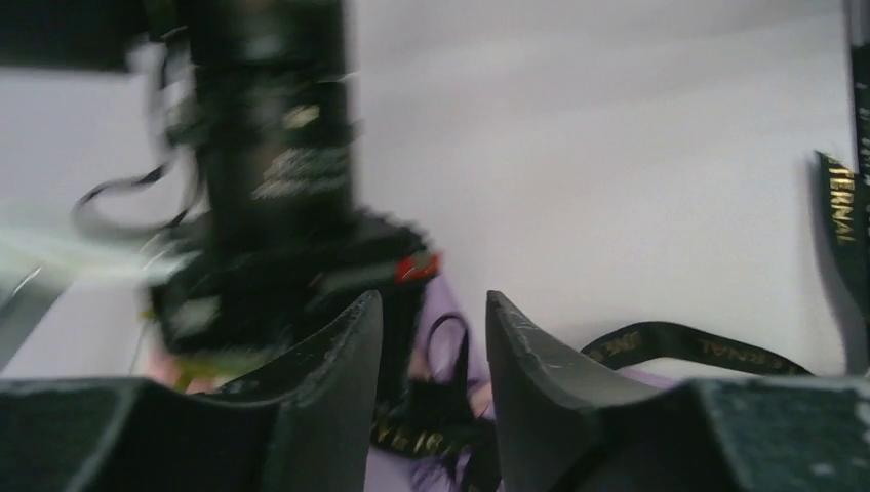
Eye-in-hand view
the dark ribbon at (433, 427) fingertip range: 13.3 cm
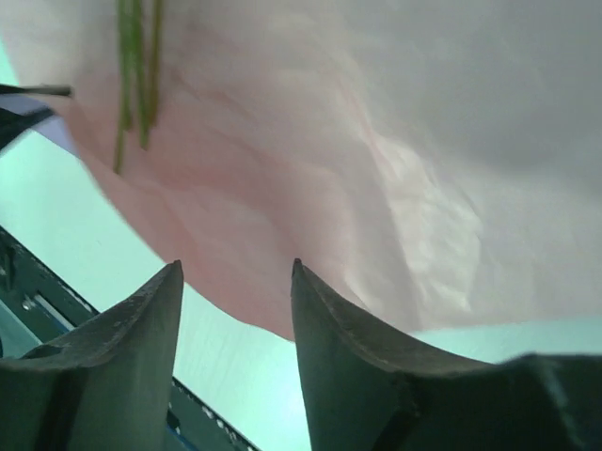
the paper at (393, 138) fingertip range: 10.4 cm
